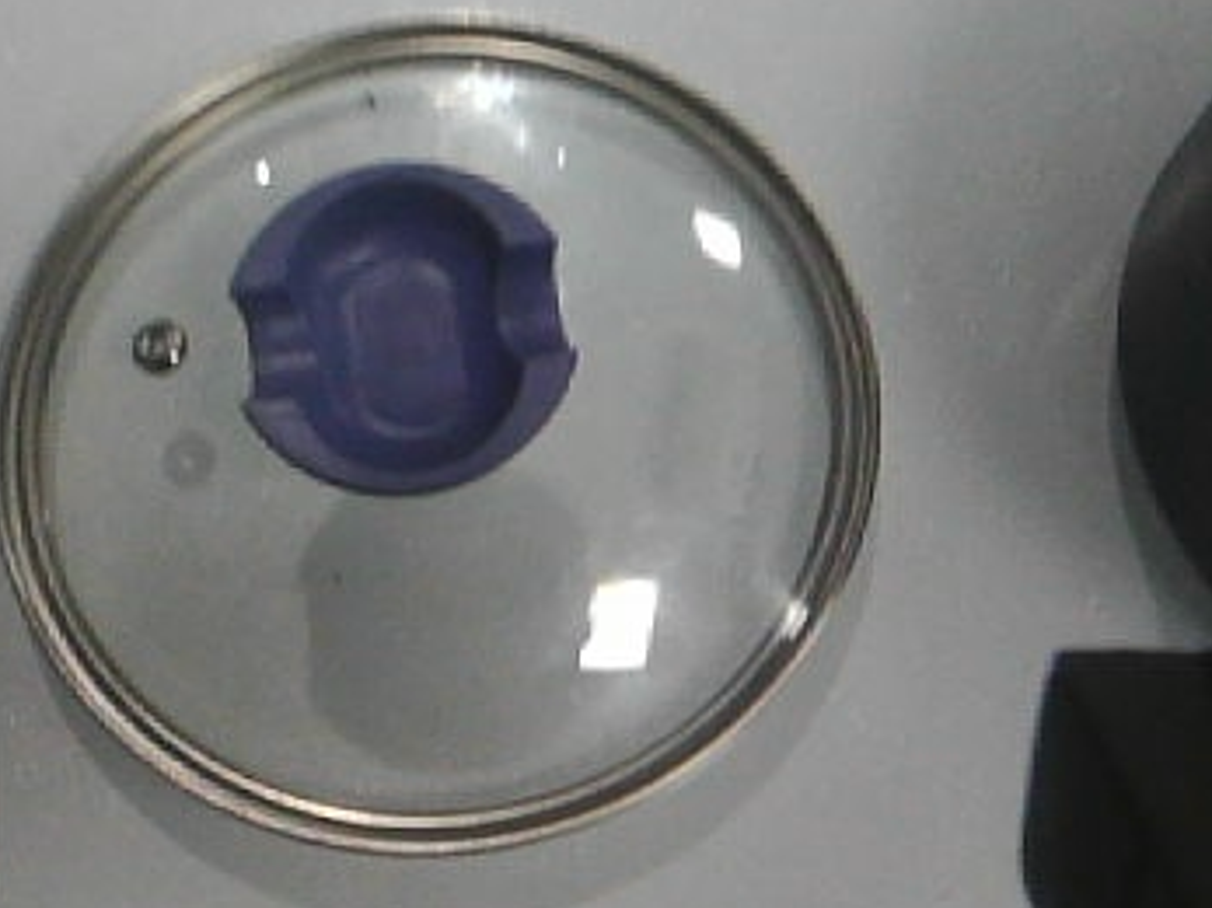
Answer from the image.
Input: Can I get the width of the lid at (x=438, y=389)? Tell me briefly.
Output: The width of the lid at (x=438, y=389) is 17.1 cm.
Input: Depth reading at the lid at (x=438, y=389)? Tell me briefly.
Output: The estimated depth of the lid at (x=438, y=389) from the camera is 29.0 cm.
